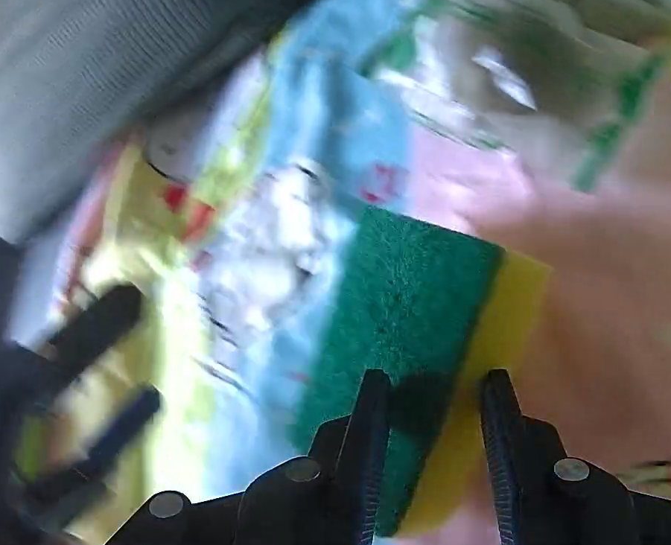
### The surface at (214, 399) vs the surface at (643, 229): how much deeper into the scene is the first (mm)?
115

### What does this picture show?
A black gripper is positioned around a green and yellow sponge above colourful printed fabric, with a clear plastic bag with green markings and some grey material nearby.

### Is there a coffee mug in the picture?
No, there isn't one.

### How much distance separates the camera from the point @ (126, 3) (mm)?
297

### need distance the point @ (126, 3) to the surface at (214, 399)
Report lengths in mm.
304

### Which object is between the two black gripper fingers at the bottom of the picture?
Sponge

